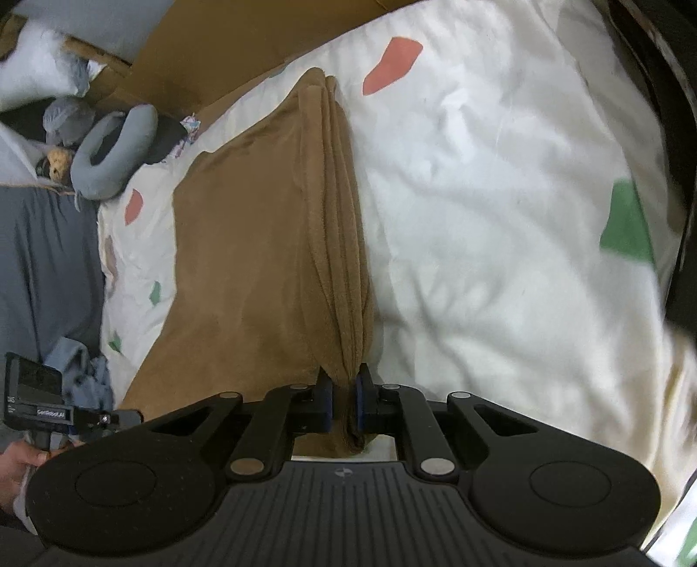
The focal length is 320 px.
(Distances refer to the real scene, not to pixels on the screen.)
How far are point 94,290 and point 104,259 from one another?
0.10 meters

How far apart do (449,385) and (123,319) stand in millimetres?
621

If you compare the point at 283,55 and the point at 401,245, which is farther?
the point at 283,55

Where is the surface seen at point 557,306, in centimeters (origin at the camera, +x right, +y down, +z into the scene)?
(9.9, 0.6, 12.9)

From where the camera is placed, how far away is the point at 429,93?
8.18 inches

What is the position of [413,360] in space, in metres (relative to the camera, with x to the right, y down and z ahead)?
(0.038, 0.037, 0.175)

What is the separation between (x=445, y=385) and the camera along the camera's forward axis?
0.16m

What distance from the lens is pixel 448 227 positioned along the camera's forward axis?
0.590 ft

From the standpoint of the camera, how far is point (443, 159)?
191 millimetres

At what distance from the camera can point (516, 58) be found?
0.16m

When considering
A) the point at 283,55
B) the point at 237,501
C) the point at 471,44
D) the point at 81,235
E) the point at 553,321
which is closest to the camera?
the point at 237,501

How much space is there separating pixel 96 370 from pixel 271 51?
77.7 centimetres

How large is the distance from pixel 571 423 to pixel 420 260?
12.4 cm

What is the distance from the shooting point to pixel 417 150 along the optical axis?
20.6 centimetres

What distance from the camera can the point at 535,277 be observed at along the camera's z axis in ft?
0.46

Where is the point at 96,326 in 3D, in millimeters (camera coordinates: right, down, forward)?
(-675, 90, 682)

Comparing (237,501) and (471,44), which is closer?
(237,501)

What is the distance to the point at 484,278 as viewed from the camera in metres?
0.16

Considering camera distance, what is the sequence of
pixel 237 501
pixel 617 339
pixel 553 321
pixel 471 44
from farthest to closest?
1. pixel 471 44
2. pixel 553 321
3. pixel 617 339
4. pixel 237 501

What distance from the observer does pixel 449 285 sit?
0.17 meters

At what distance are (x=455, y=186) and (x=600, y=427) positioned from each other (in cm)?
15.5

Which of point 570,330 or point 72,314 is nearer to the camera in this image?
point 570,330

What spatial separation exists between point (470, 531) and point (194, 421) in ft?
0.22
